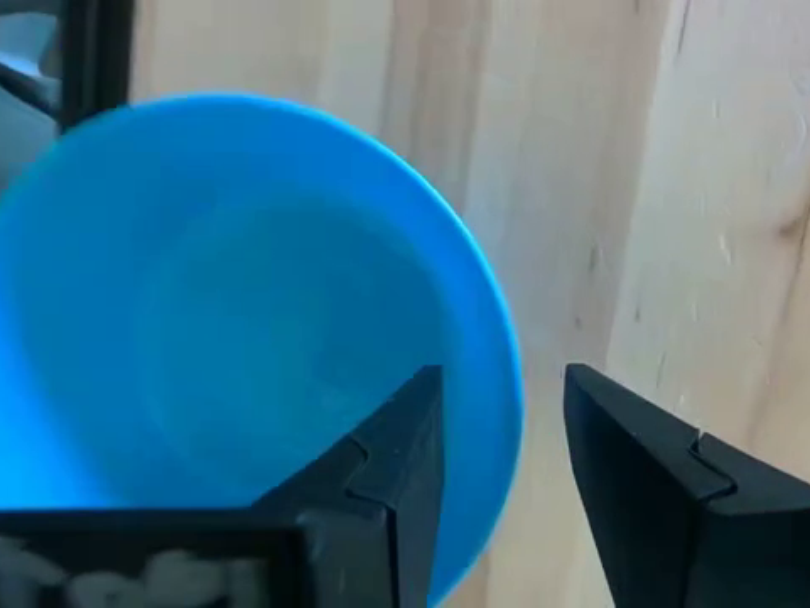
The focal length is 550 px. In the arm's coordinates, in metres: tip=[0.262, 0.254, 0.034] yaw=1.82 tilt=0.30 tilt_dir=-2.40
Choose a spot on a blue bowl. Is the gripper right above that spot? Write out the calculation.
Blue bowl: pixel (225, 271)
Going straight down, the gripper lands at: (523, 358)
Gap right in the picture ≈ -0.081 m
Gap up in the picture ≈ 0.024 m
Picture right, in the arm's axes = (cos(yaw), sin(yaw)) = (cos(1.82), sin(1.82)) = (-0.247, 0.969)
Picture up, in the arm's axes = (-sin(yaw), cos(yaw)) = (-0.969, -0.247)
Move = gap right × picture right + gap up × picture up = -0.081 × (-0.247, 0.969) + 0.024 × (-0.969, -0.247) = (-0.003, -0.084) m
Target = tip + move = (0.262, 0.254) + (-0.003, -0.084) = (0.259, 0.170) m
Length of the move = √((-0.003)² + (-0.084)²) = 0.084 m
Lined up (within 0.02 m)? 0.084 ≥ 0.02, so no
